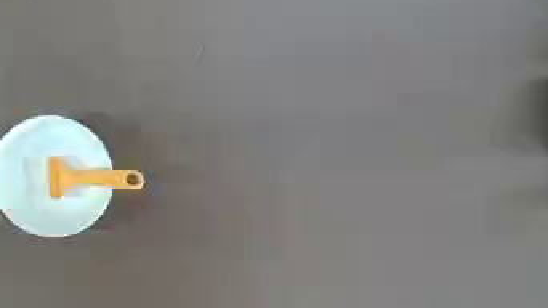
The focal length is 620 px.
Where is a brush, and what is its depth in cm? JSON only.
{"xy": [93, 180], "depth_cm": 60.3}
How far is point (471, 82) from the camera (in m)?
0.625
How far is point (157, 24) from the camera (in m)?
0.625
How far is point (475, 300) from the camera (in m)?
0.650
